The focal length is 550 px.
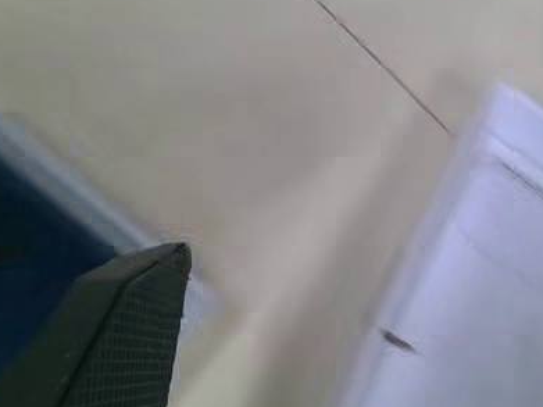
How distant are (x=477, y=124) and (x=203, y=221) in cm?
12.3

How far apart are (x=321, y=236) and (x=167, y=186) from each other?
5.1cm

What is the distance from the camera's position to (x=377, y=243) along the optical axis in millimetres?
186

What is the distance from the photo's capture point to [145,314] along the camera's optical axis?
82 millimetres

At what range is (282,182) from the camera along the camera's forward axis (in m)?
0.184

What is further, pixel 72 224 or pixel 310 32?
pixel 310 32

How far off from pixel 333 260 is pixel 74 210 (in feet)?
0.260

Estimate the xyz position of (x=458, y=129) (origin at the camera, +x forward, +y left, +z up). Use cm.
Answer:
(21.7, -7.6, 3.0)

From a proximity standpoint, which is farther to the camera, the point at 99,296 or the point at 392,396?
the point at 392,396

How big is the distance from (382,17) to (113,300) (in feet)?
0.634

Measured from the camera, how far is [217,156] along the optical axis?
18.1cm

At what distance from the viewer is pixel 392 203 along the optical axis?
0.194m

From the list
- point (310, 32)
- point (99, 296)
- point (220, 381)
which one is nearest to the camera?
point (99, 296)

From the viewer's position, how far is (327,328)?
16.8cm

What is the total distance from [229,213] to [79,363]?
113 millimetres

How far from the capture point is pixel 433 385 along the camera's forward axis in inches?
6.68

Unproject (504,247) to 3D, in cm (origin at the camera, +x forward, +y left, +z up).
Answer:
(20.0, -8.9, -1.7)

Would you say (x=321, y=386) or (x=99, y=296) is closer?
(x=99, y=296)

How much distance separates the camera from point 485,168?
0.215 metres

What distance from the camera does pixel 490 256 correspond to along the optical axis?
19.7cm

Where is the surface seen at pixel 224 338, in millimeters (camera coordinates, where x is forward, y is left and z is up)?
(158, 13, -39)

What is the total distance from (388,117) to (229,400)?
120 millimetres

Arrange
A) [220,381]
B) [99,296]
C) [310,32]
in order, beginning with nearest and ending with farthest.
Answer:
1. [99,296]
2. [220,381]
3. [310,32]
